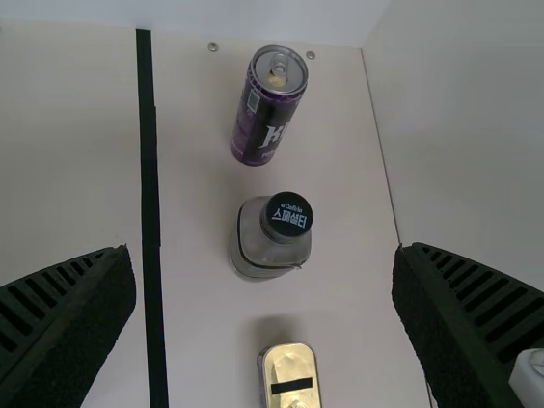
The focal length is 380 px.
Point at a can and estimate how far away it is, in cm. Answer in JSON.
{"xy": [276, 82], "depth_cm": 34.6}
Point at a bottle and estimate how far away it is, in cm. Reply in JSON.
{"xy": [272, 235], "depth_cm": 29.8}
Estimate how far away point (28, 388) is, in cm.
6.3
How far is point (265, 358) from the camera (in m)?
0.379
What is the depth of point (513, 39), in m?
0.334
